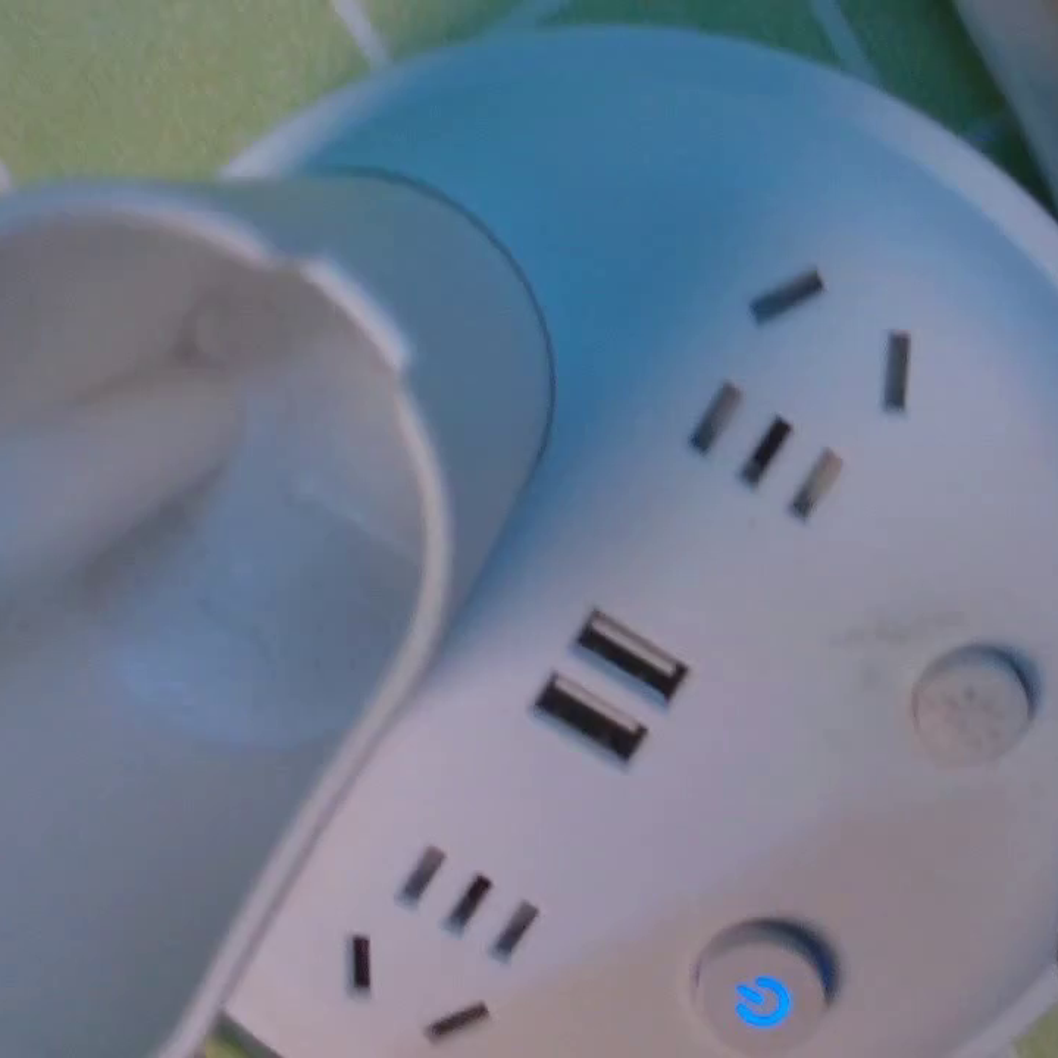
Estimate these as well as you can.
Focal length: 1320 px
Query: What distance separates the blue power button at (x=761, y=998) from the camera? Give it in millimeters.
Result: 155 millimeters
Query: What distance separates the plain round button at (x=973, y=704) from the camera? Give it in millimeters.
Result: 143 millimeters
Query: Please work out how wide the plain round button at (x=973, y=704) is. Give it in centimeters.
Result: 1.2 centimeters
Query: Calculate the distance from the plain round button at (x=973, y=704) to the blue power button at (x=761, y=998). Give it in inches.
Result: 1.7 inches
